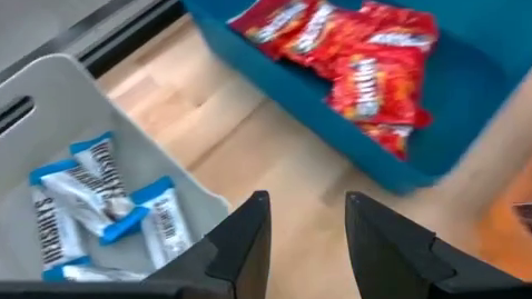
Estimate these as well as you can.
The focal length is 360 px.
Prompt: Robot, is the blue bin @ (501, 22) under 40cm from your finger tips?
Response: Yes

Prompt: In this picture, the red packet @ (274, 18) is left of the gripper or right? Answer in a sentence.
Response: In this image, the red packet @ (274, 18) sits on the gripper's left.

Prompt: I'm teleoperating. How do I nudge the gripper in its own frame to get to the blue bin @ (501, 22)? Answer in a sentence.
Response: The fingertips will meet the blue bin @ (501, 22) after a gripper-frame move of 17.9cm to the right, 4.8cm up and 22.2cm forward.

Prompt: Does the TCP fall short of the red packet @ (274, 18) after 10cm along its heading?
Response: Yes

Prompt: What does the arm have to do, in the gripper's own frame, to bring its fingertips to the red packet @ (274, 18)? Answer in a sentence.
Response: The fingertips will meet the red packet @ (274, 18) after a gripper-frame move of 1.3cm to the left, 5.1cm up and 26.4cm forward.

